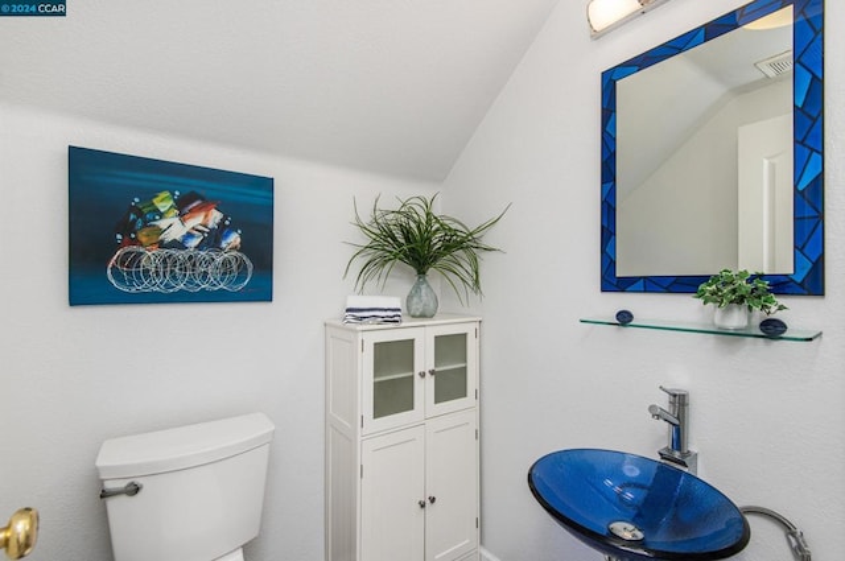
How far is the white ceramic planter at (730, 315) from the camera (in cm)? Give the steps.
Opposite edges: (713, 317), (750, 317)
Real span: about 9.5 cm
Span in pixels = 750 - 713 = 37 px
Focal length: about 380 px
Depth = focal length * real span / span in pixels = 380 * 9.5 / 37 = 97.6 cm
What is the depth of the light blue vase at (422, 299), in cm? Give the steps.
Opposite edges: (422, 274), (422, 318)
Real span: about 19.8 cm
Span in pixels = 318 - 274 = 44 px
Depth = focal length * real span / span in pixels = 380 * 19.8 / 44 = 171.0 cm
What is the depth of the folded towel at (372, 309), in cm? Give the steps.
Opposite edges: (344, 309), (402, 309)
Real span: about 23.5 cm
Span in pixels = 402 - 344 = 58 px
Depth = focal length * real span / span in pixels = 380 * 23.5 / 58 = 154.0 cm
